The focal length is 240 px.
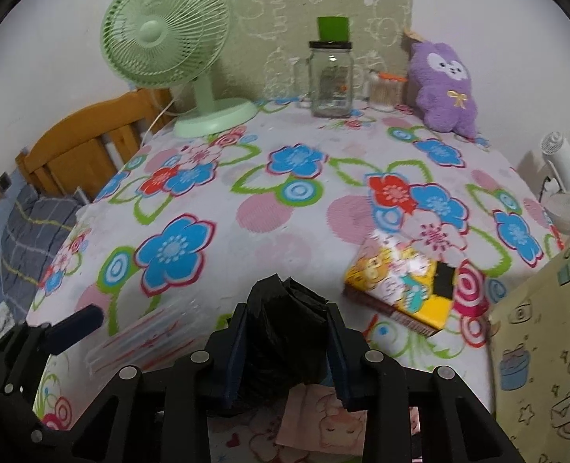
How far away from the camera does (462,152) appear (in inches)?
11.77

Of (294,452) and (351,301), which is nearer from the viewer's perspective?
(294,452)

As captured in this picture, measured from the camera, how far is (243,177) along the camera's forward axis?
276mm

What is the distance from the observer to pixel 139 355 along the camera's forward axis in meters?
0.13

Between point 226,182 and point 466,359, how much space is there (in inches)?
11.29

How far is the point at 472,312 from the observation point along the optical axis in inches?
5.40

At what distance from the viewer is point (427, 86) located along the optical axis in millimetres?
333

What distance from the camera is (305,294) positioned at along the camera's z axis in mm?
109

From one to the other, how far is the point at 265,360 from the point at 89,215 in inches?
13.39

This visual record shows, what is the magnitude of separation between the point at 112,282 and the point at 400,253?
253 millimetres

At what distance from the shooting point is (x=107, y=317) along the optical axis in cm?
16.3

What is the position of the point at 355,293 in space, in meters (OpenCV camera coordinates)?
(0.046, 0.040, 0.151)

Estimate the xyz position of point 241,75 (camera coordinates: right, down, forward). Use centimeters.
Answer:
(-9.8, -35.3, 46.2)

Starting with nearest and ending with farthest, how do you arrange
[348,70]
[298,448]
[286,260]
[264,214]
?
[298,448] < [286,260] < [264,214] < [348,70]

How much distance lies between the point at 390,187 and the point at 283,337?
0.682 feet

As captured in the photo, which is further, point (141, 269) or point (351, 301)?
point (141, 269)

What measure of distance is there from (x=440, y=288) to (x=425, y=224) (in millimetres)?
88

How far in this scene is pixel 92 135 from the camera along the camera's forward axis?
529mm

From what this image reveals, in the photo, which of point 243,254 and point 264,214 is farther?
point 264,214

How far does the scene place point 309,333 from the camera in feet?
0.32

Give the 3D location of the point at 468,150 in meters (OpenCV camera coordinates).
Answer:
(0.306, -0.143, 0.306)

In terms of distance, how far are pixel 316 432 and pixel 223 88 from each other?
0.61 meters

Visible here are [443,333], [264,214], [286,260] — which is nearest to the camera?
[443,333]
